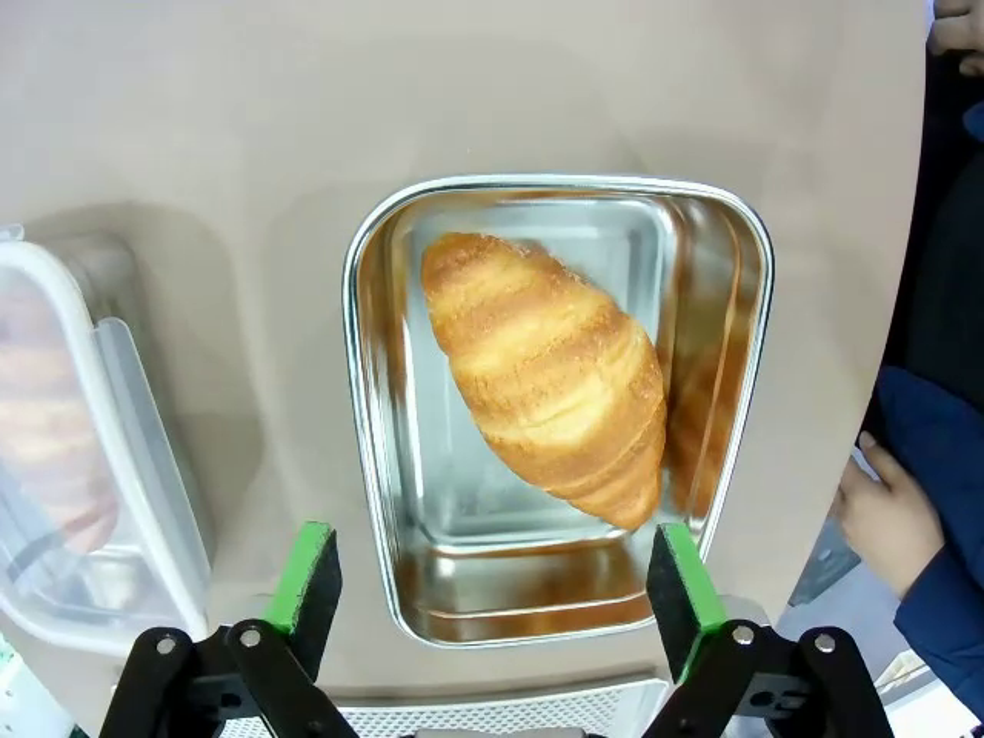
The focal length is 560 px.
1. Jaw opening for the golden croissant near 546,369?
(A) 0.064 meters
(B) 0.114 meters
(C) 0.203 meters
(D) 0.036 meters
A
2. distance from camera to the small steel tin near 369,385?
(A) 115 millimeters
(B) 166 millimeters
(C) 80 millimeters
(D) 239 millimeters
B
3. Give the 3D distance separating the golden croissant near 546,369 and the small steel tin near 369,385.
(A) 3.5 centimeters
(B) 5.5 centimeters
B
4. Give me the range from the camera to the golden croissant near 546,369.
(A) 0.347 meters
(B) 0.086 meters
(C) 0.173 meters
C
